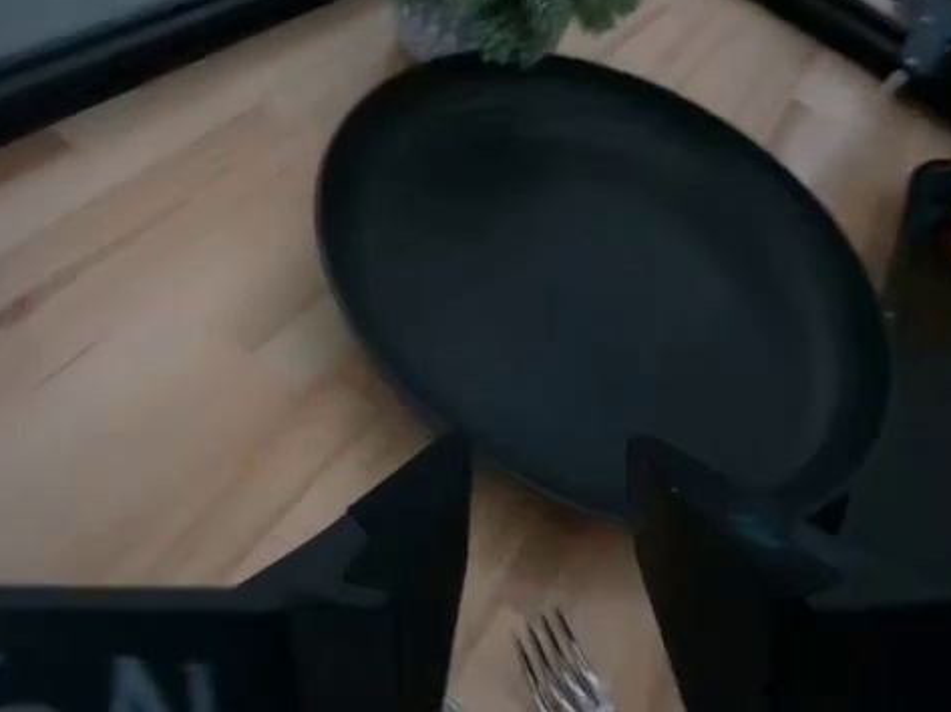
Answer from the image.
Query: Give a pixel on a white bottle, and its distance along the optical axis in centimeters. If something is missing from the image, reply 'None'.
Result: None
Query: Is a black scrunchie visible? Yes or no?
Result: no
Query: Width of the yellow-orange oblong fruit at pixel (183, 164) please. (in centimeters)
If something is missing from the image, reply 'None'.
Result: None
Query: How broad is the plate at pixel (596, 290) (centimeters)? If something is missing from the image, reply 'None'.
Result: around 24.7 cm
